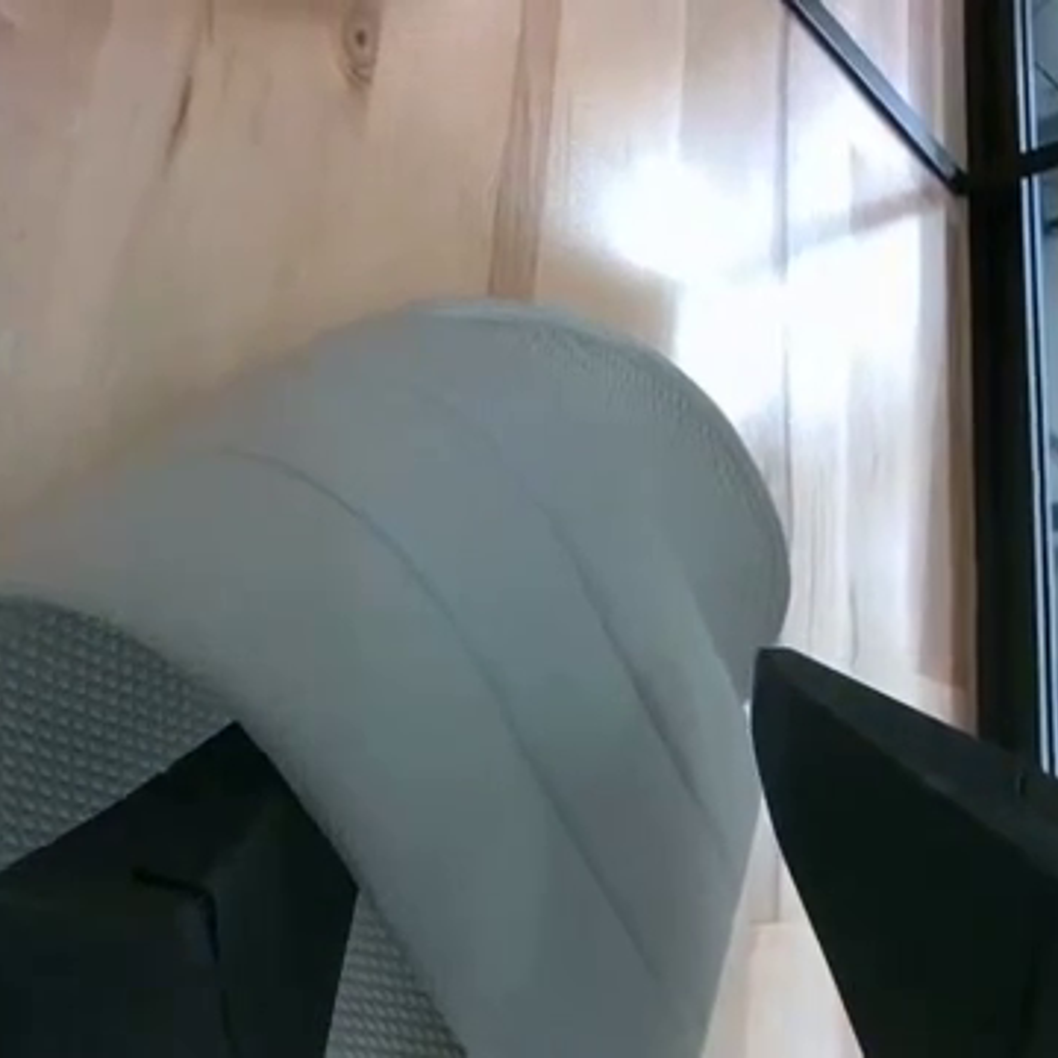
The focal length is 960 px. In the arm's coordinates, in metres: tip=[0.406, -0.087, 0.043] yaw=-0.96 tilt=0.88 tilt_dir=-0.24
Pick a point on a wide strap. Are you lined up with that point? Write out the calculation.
Wide strap: pixel (504, 589)
Going straight down, the gripper lands at: (493, 687)
Gap right in the image ≈ 0.004 m
Gap up in the image ≈ 0.013 m
Image right, in the arm's axes = (cos(yaw), sin(yaw)) = (cos(-0.96), sin(-0.96)) = (0.574, -0.819)
Image up, in the arm's axes = (-sin(yaw), cos(yaw)) = (0.819, 0.574)
Move = gap right · image right + gap up · image up = 0.004 · (0.574, -0.819) + 0.013 · (0.819, 0.574) = (0.013, 0.004) m
New position = tip + move = (0.406, -0.087) + (0.013, 0.004) = (0.419, -0.083) m
Distance to move = √(0.013² + 0.004²) = 0.014 m
Lined up (within 0.02 m)? 0.014 < 0.02, so yes
